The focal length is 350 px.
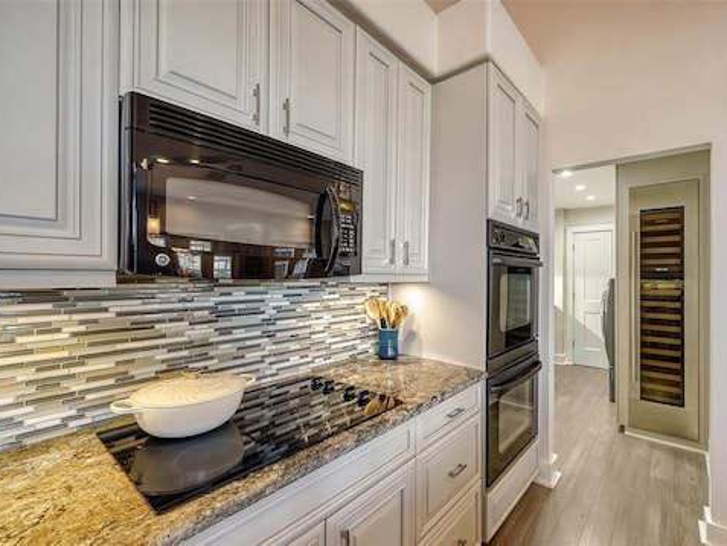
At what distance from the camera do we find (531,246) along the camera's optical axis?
6.87 ft

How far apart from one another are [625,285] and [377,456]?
2869 millimetres

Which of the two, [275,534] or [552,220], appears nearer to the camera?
[275,534]

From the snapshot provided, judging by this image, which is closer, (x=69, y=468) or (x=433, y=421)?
(x=69, y=468)

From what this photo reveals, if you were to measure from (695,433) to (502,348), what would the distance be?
222cm

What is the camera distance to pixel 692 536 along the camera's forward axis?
1.72 metres

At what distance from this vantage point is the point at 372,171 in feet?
5.24

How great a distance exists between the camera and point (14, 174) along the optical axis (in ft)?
2.61

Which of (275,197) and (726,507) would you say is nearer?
(275,197)

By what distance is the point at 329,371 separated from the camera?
175 centimetres

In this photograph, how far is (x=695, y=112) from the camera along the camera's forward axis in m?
1.74

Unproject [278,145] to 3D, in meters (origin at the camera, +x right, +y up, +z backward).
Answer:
(-0.28, 0.43, -1.21)

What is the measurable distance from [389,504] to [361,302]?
1019 mm

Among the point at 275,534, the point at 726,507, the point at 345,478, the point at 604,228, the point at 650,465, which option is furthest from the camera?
the point at 604,228

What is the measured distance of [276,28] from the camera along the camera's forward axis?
4.09ft

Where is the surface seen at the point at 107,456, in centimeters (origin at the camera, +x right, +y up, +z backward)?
(-67, -48, -98)

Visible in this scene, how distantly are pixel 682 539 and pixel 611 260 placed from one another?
3.81 m

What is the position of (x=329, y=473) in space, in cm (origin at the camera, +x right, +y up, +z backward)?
(-9, -58, -102)

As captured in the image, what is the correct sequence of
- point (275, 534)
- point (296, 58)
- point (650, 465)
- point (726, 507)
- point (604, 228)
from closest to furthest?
point (275, 534)
point (296, 58)
point (726, 507)
point (650, 465)
point (604, 228)

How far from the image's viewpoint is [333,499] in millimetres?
1025

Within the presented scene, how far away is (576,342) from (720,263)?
377 cm

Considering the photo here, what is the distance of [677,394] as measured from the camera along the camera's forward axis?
2647mm

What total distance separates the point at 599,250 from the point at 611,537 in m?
4.07
